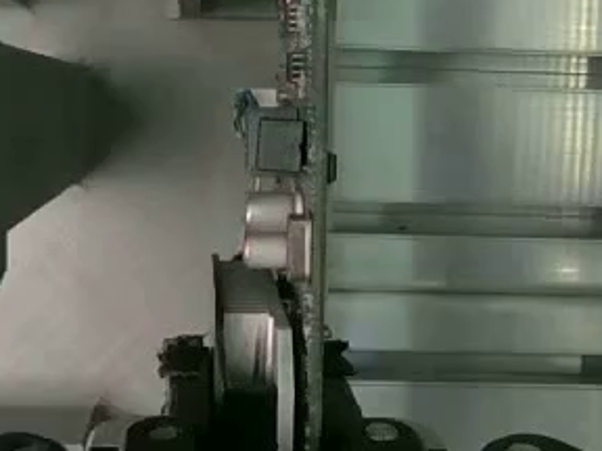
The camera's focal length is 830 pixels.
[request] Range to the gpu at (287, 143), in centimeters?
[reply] Around 13.2 centimeters.
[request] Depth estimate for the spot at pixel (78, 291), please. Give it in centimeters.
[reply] Around 21.0 centimeters.
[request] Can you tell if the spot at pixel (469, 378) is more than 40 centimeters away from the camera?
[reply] No.
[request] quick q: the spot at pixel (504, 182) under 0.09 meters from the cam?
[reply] No.
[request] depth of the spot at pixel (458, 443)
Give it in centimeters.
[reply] Around 23.4 centimeters.
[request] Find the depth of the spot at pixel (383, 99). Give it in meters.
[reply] Around 0.216 meters.
